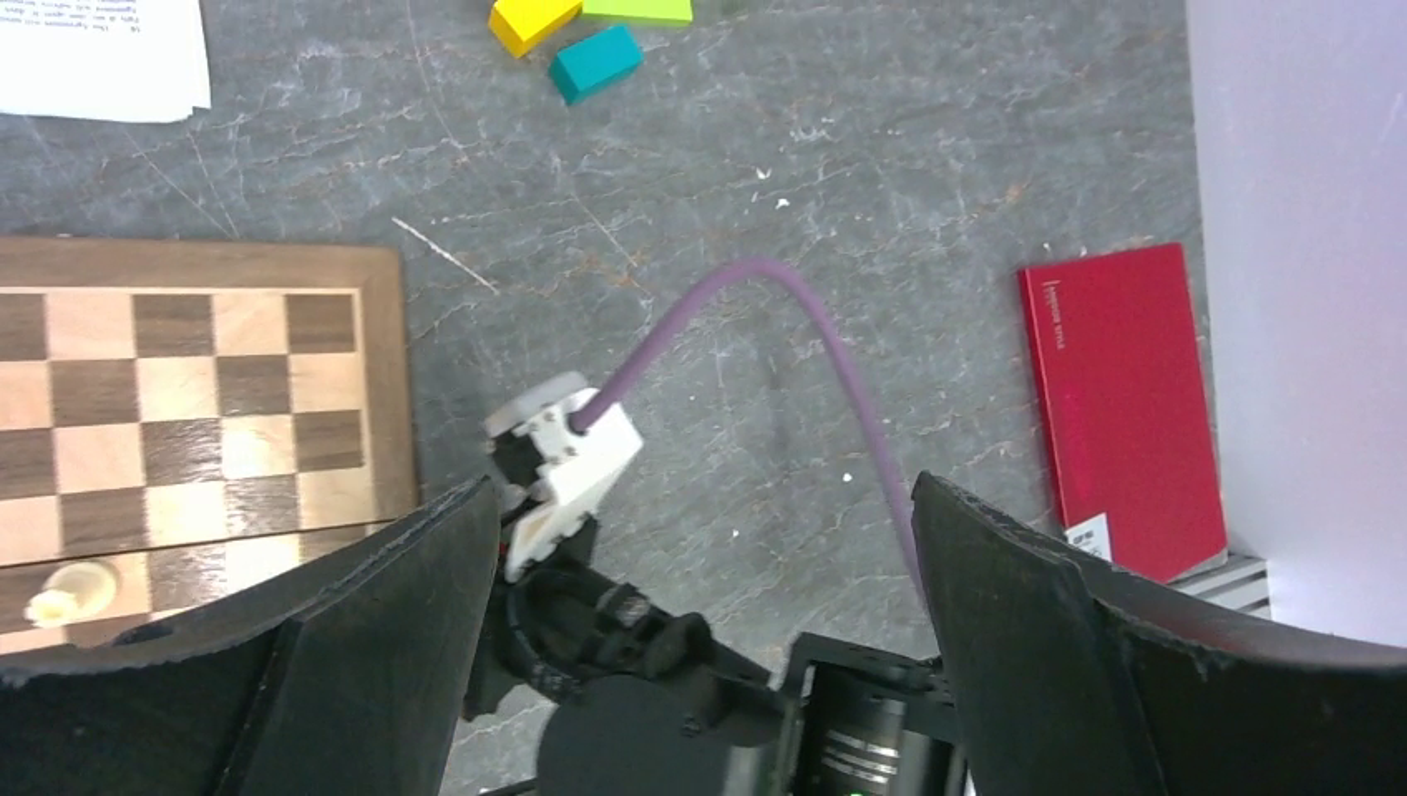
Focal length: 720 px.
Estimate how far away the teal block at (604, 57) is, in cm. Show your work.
True span ≈ 5.6 cm
Edges: (554, 84), (635, 41)
Span in the image = √((635 - 554)² + (84 - 41)²) = 92 px
Depth = focal length · true span / span in the image = 720 · 5.6 / 92 = 43.8 cm
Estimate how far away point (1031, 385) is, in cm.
61.4
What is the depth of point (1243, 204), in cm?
73.1
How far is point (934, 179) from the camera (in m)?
0.572
